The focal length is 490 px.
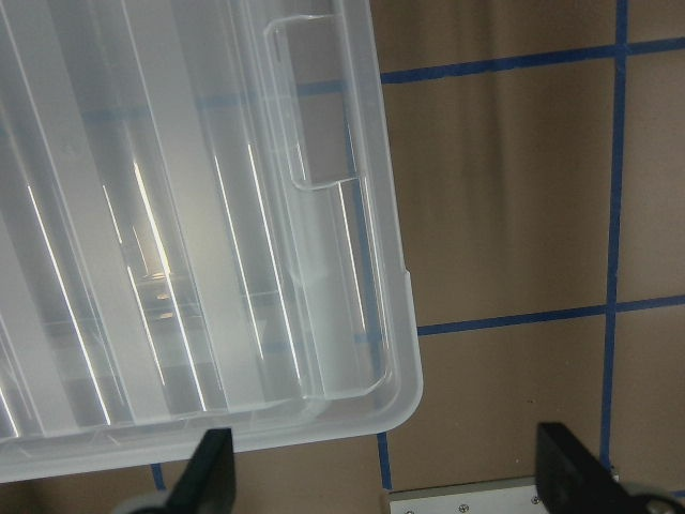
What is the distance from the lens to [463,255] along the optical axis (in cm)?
47.1

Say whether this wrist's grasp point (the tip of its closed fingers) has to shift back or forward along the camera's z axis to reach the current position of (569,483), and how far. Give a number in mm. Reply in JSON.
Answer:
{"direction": "back", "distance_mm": 36}

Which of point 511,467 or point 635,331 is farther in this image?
point 511,467

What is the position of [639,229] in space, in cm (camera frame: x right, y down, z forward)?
(27.5, -2.3, 46.8)

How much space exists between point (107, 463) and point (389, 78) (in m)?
0.363

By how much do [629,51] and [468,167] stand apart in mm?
165

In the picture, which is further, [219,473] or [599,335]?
[599,335]

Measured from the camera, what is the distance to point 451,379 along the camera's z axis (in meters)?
0.510

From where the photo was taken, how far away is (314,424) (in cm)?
32.1

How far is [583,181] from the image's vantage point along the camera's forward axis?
0.454m

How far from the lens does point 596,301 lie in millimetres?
488

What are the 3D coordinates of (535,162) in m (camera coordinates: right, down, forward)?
(0.169, -0.083, 0.447)

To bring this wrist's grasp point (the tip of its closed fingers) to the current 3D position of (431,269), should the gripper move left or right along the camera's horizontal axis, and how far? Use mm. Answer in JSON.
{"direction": "right", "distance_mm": 69}

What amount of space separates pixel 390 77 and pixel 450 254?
0.170 m

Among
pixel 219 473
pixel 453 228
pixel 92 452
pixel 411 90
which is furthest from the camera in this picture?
pixel 453 228

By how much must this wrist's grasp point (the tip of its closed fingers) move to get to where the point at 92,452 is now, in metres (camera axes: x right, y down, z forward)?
(-0.185, 0.075, 0.176)

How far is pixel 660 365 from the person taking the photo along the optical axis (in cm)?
51.0

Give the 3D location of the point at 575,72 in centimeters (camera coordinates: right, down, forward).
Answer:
(19.5, -15.6, 42.6)

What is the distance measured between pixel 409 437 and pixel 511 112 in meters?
0.343

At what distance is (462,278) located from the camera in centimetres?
47.8

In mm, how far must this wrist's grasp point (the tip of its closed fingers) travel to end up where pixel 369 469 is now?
419

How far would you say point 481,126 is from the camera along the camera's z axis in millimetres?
437

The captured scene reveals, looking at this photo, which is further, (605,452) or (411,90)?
(605,452)

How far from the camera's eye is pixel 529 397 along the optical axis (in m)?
0.518

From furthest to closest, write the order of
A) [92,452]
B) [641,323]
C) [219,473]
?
[641,323]
[92,452]
[219,473]

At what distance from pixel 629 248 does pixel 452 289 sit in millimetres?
174

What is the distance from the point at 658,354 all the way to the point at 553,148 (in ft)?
0.814
